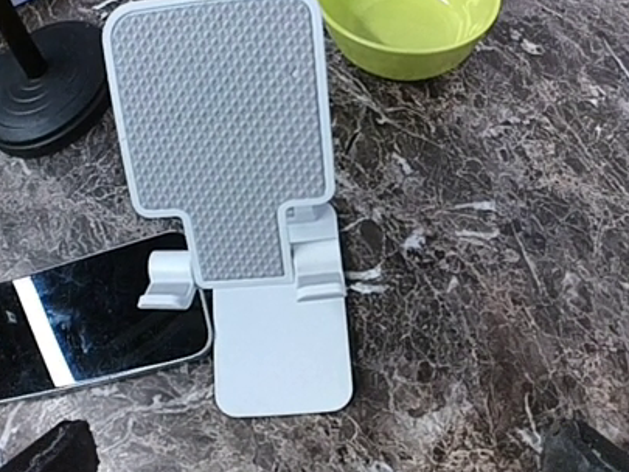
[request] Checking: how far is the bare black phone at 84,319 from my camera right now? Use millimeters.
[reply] 266
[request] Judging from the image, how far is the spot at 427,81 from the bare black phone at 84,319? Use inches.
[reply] 9.7
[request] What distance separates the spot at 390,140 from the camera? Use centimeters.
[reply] 30.3
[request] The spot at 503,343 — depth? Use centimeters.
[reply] 25.6
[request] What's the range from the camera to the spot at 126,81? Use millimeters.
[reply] 147
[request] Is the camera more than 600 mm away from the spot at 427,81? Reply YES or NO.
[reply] NO
